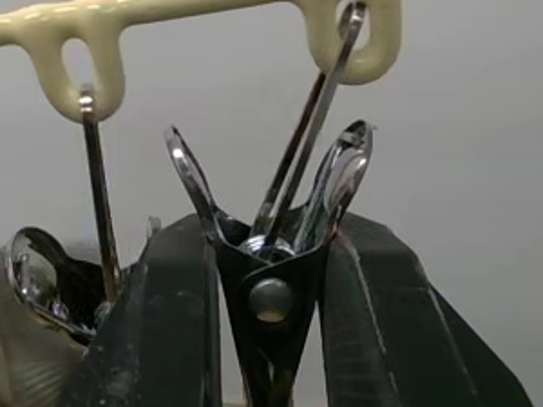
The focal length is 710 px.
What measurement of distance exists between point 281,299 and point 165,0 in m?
0.053

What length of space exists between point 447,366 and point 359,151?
0.043 meters

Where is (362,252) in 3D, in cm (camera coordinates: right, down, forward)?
(1.1, 0.6, 8.6)

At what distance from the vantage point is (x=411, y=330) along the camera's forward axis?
0.074 metres

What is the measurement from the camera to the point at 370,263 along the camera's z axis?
0.275ft

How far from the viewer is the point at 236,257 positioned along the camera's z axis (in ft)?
0.303

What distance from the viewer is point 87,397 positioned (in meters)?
0.067

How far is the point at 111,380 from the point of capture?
0.067 meters

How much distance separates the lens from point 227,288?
0.308 feet

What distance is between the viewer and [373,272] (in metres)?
0.082

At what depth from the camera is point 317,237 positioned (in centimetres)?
9.4

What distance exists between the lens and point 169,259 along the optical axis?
0.082m

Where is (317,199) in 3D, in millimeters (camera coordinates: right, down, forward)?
(6, -1, 100)

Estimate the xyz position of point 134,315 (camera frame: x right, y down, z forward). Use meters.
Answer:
(-0.014, 0.012, 0.074)

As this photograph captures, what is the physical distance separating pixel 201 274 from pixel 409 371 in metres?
0.025

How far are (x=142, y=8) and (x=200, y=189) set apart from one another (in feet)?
0.102
